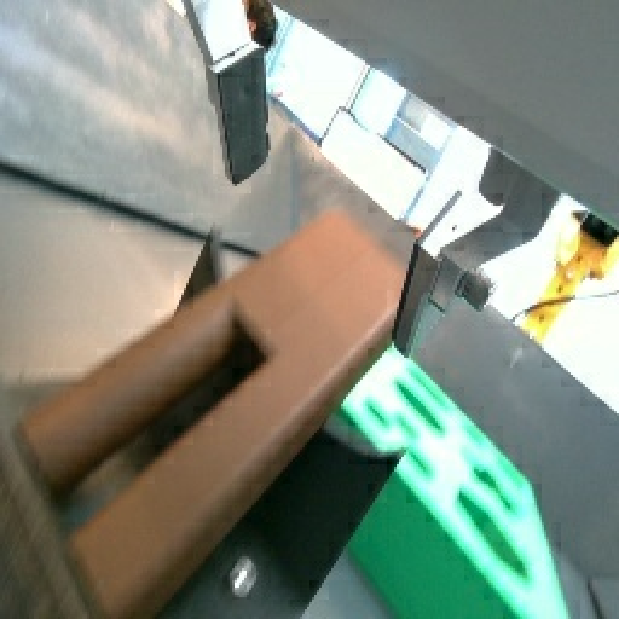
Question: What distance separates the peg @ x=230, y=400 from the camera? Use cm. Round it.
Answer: 13

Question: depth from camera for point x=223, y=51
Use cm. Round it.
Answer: 14

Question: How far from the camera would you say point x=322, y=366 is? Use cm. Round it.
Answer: 14

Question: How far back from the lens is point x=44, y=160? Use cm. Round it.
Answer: 28

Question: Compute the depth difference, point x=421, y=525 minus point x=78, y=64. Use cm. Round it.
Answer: -12

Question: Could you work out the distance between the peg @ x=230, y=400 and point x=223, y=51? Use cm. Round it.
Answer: 10

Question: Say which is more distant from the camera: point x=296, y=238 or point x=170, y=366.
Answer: point x=296, y=238

